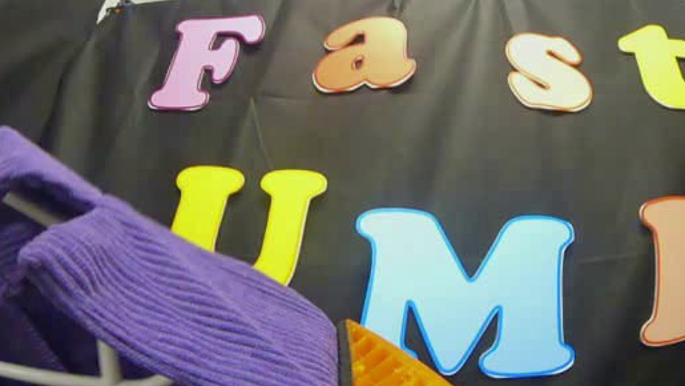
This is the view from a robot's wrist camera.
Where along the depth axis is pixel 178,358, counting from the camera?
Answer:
It's roughly 0.097 m from the lens.
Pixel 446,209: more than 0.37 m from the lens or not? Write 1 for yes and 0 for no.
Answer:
1
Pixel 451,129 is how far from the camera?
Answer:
0.771 m from the camera.
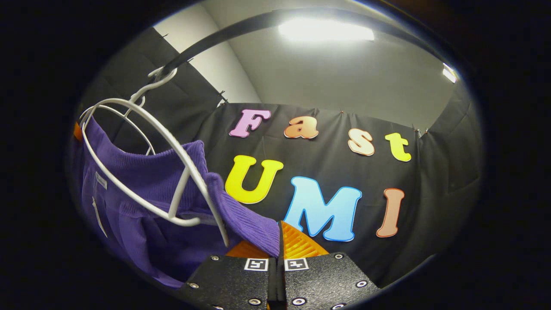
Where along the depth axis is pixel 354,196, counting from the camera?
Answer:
It's roughly 0.548 m from the lens.
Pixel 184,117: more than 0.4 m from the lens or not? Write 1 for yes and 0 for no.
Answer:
1
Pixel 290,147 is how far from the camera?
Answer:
0.828 m from the camera.
